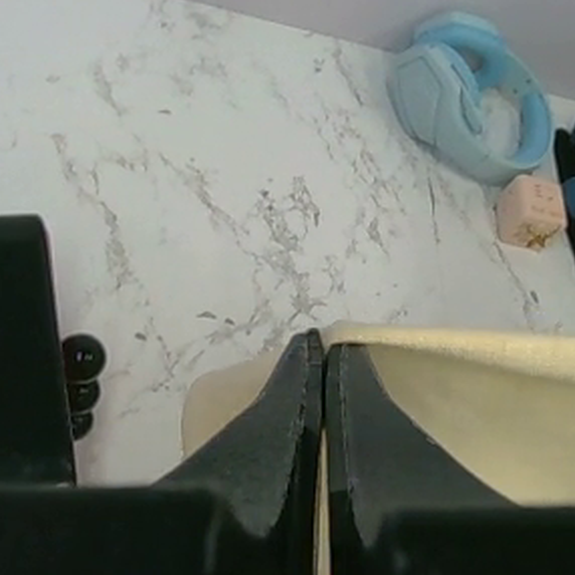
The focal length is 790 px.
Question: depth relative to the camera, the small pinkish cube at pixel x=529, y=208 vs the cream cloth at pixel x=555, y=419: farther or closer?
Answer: Farther

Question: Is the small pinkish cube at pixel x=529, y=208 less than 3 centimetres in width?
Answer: No

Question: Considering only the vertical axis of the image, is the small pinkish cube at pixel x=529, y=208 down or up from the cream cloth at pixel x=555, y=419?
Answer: Up

